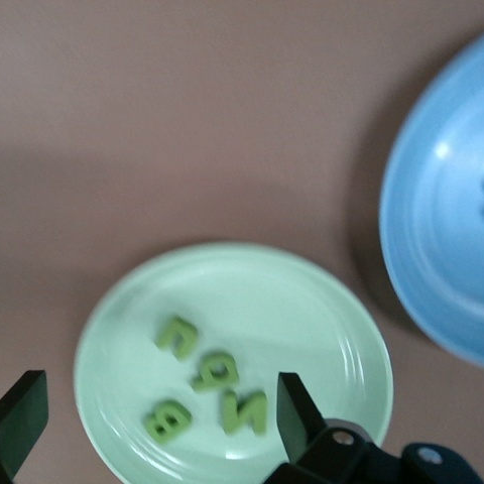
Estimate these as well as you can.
- Distance (the green foam letter at <218, 368>, the green plate at <265, 308>): 5.3 cm.
- the green foam letter at <218, 368> breadth: 2.5 cm.
- the green foam letter at <218, 368> distance to camera: 26.2 cm.
